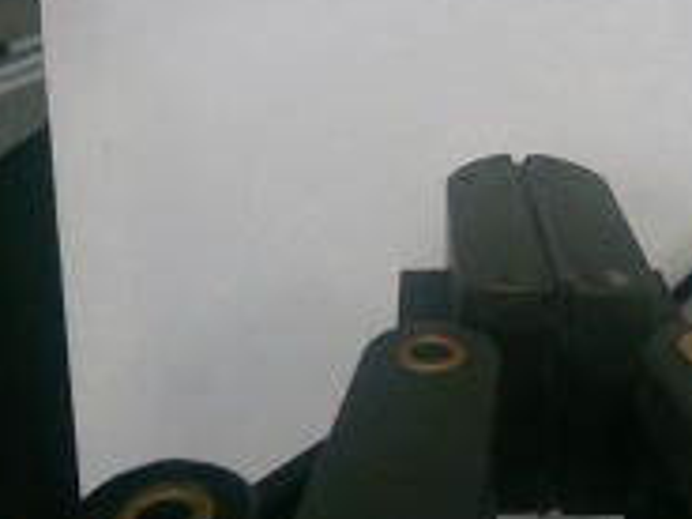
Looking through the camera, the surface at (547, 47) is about 5.4 in away.
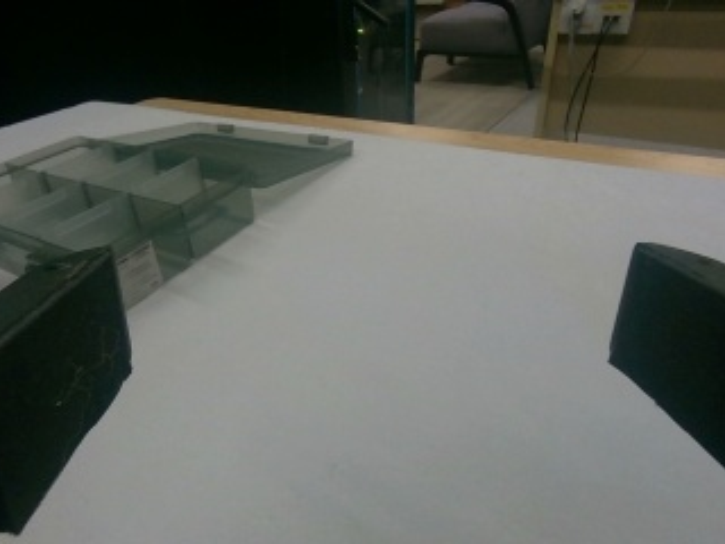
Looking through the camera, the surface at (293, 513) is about 6.6 in away.
